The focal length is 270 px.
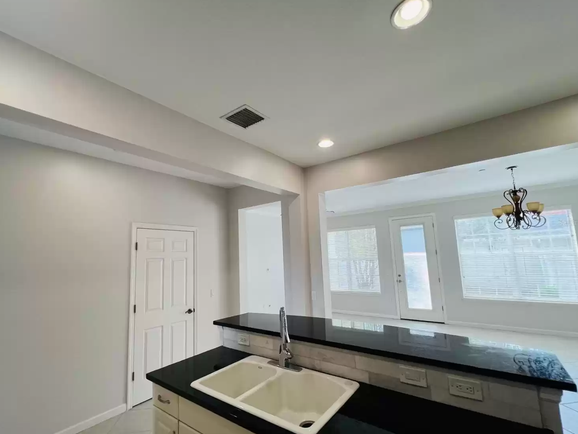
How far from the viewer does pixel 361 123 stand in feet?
7.47

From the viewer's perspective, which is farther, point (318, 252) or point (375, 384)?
point (318, 252)

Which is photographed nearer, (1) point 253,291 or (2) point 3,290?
(2) point 3,290

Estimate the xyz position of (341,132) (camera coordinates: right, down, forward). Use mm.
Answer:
(467, -752, 2427)

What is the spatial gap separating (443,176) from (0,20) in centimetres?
454

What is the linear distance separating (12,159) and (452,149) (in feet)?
12.7

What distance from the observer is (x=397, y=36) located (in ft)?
4.61

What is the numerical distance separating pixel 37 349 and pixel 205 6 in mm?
2973

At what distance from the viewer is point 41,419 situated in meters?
2.19

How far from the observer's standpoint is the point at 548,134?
2088 millimetres

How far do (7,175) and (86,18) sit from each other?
1.90 metres

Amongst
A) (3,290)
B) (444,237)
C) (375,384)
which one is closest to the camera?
(375,384)

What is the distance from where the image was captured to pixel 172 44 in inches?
53.7

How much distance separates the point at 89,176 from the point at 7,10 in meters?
1.88

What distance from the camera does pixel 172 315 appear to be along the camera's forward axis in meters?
3.32

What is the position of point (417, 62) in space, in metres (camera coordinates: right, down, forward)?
(0.74, -0.89, 1.61)

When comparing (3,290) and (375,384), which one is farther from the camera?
(3,290)

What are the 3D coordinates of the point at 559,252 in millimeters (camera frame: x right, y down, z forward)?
(4640, 619, 4799)

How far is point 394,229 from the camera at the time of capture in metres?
6.29

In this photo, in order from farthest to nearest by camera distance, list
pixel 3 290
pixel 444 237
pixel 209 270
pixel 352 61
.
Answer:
1. pixel 444 237
2. pixel 209 270
3. pixel 3 290
4. pixel 352 61

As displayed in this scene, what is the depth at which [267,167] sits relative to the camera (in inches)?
108

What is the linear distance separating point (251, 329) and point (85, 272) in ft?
6.48

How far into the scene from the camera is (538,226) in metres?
4.95
